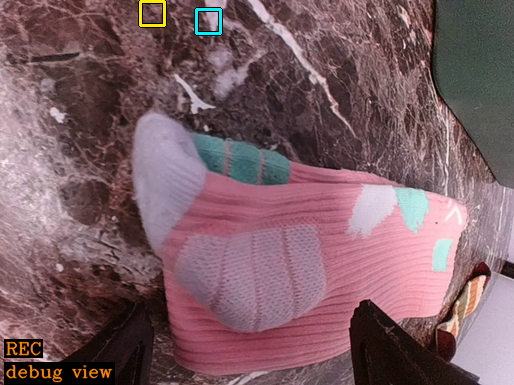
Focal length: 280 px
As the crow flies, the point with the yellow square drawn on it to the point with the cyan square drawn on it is 2 centimeters.
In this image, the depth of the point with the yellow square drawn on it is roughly 8 centimeters.
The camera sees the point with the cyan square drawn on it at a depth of 9 centimeters.
